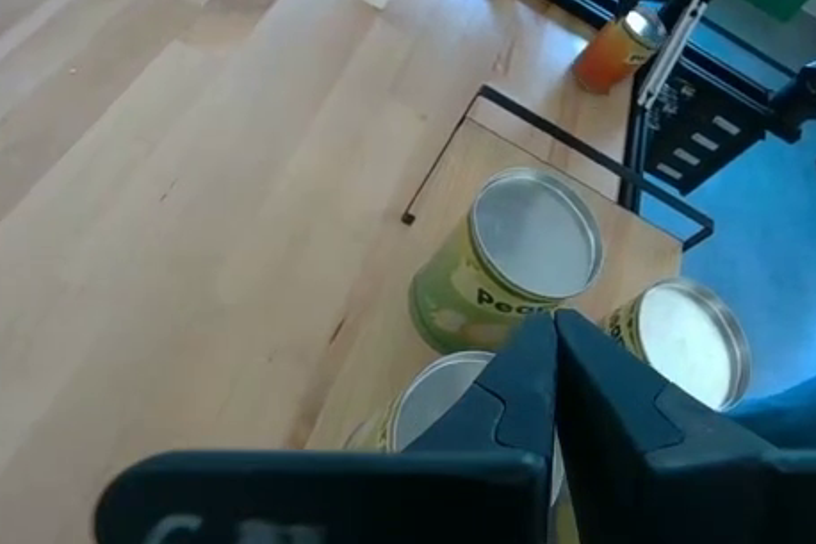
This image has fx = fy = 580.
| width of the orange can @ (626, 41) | 7 cm |
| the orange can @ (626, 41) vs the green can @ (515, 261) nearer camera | the green can |
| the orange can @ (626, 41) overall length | 12 cm |
